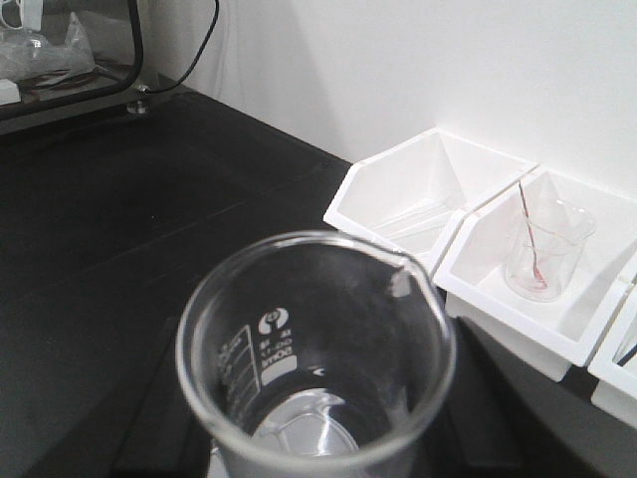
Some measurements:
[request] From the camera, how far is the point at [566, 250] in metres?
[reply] 0.601 metres
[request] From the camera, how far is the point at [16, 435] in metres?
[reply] 0.440 metres
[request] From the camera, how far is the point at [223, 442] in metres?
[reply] 0.080 metres
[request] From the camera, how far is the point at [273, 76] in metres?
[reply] 0.944 metres
